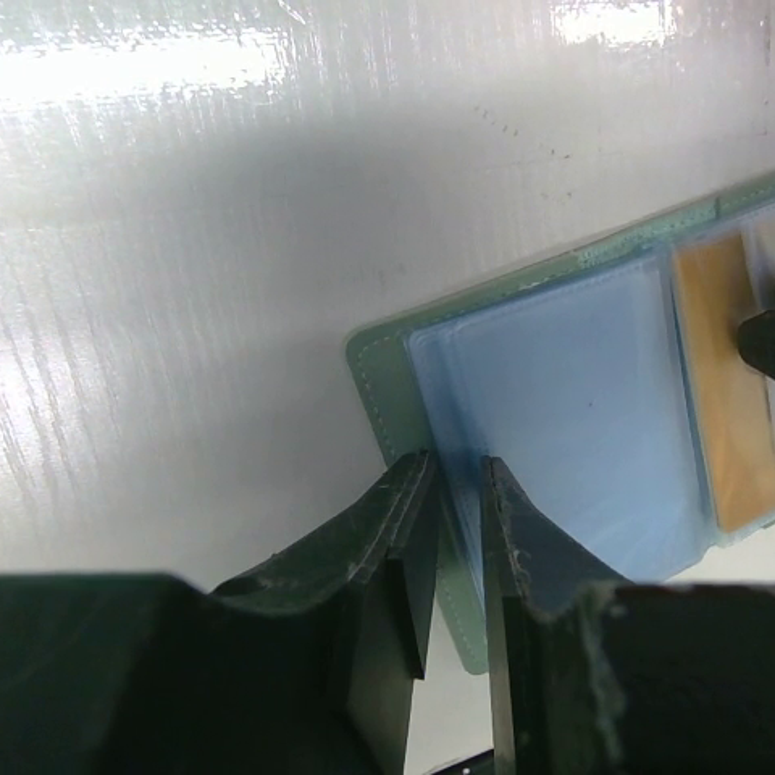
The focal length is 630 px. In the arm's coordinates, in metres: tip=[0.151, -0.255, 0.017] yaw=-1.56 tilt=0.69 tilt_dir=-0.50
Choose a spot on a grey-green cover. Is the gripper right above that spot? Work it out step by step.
Grey-green cover: at (377, 354)
Spot straight below the gripper: (436, 454)
Gap right in the picture ≈ -0.013 m
Gap up in the picture ≈ 0.025 m
Picture right, in the arm's axes = (cos(yaw), sin(yaw)) = (cos(-1.56), sin(-1.56)) = (0.011, -1.000)
Picture up, in the arm's axes = (-sin(yaw), cos(yaw)) = (1.000, 0.011)
Move = gap right × picture right + gap up × picture up = -0.013 × (0.011, -1.000) + 0.025 × (1.000, 0.011) = (0.025, 0.013) m
Target = tip + move = (0.151, -0.255) + (0.025, 0.013) = (0.176, -0.242) m
Distance to move = √(0.025² + 0.013²) = 0.028 m
Lined up (within 0.02 m)? 0.028 ≥ 0.02, so no
